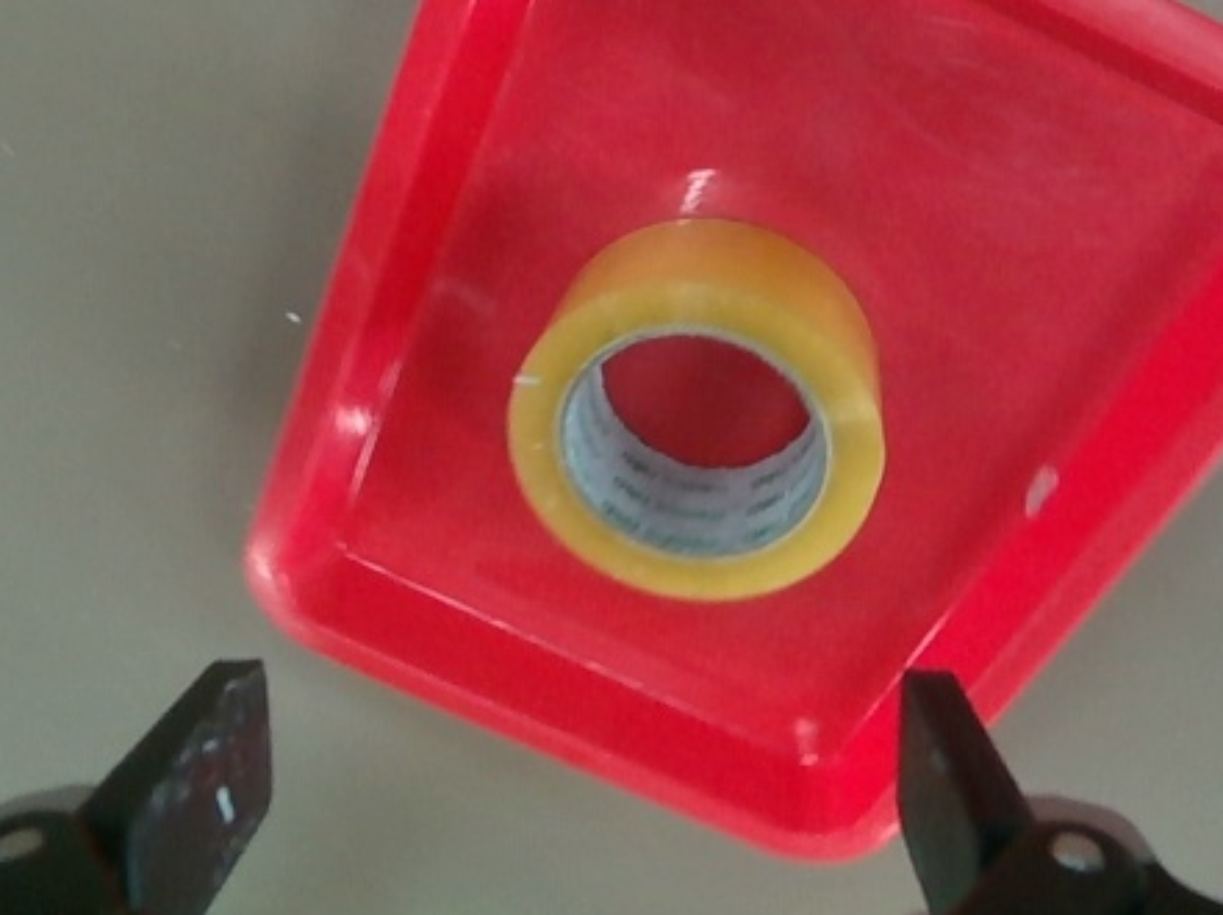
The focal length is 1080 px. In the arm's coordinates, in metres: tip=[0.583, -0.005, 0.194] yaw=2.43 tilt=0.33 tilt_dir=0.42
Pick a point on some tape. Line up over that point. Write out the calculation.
Tape: at (700, 414)
Going straight down, the gripper lands at: (695, 308)
Error right in the image ≈ -0.005 m
Error up in the image ≈ -0.065 m
Image right, in the arm's axes = (cos(yaw), sin(yaw)) = (cos(2.43), sin(2.43)) = (-0.757, 0.653)
Image up, in the arm's axes = (-sin(yaw), cos(yaw)) = (-0.653, -0.757)
Move = error right × image right + error up × image up = -0.005 × (-0.757, 0.653) + (-0.065) × (-0.653, -0.757) = (0.046, 0.046) m
Target = tip + move = (0.583, -0.005) + (0.046, 0.046) = (0.629, 0.041) m
Distance to move = √(0.046² + 0.046²) = 0.065 m
Lined up before the move (within 0.02 m)? 0.065 ≥ 0.02, so no
